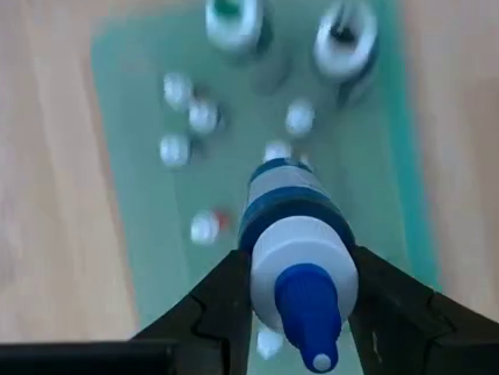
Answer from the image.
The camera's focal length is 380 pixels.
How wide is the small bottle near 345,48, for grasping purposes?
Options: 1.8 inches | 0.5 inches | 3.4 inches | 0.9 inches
1.8 inches
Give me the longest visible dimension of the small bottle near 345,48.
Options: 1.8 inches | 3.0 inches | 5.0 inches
3.0 inches
